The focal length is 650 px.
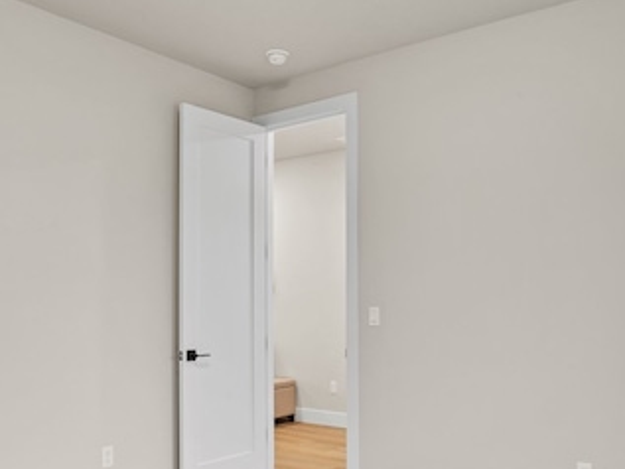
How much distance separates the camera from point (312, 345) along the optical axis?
646 centimetres

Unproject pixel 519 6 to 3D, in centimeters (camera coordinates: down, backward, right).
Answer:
(-113, -335, 104)

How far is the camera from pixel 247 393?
13.7ft

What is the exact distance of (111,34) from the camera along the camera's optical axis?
12.2 feet

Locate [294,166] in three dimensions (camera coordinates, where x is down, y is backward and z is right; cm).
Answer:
(-69, -686, -18)

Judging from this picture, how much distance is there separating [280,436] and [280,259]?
192 cm

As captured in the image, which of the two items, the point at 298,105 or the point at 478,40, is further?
the point at 298,105

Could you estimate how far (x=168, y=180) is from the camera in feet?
13.0

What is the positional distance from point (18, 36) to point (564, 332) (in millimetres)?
3043

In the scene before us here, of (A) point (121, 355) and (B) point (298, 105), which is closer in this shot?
(A) point (121, 355)

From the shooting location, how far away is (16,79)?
3.28 metres

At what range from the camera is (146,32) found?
12.1 feet

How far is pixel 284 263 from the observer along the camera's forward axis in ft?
22.4

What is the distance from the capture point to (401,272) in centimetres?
374

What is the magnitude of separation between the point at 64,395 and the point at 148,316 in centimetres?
67

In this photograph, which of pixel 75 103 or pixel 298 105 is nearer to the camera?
pixel 75 103

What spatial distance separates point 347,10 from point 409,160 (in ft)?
2.90

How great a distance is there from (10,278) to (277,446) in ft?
9.59

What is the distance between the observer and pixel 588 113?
3.19 m

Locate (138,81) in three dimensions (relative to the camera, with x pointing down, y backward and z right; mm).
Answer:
(-860, -3860, -991)

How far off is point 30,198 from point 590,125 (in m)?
2.76
